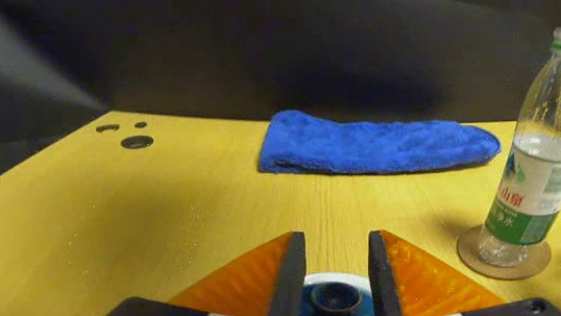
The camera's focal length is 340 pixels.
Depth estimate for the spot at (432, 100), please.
0.535 metres
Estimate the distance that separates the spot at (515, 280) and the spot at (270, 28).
0.482 metres
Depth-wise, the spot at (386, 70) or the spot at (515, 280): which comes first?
the spot at (515, 280)
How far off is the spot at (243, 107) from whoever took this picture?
0.593 metres
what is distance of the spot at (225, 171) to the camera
0.465 metres
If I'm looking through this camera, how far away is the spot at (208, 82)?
0.562 metres
